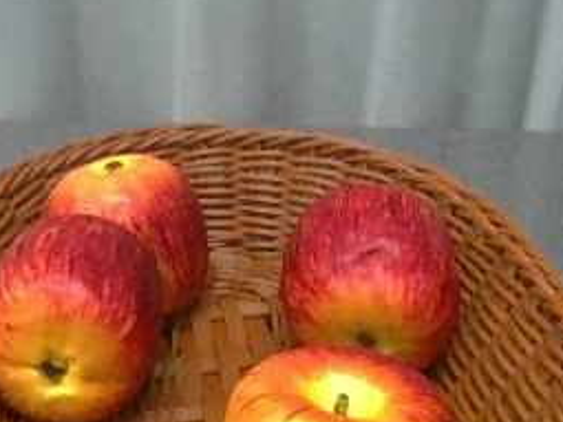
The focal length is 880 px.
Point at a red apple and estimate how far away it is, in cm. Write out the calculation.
Position in the image: (369, 279)
Edges: (285, 251), (460, 288)
Span in pixels = sqrt((460 - 285)^2 + (288 - 251)^2) = 179 px
True span: about 6.6 cm
Distance = focal length * true span / span in pixels = 880 * 6.6 / 179 = 32.4 cm
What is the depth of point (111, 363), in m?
0.30
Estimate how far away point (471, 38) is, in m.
0.65
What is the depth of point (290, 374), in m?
0.25
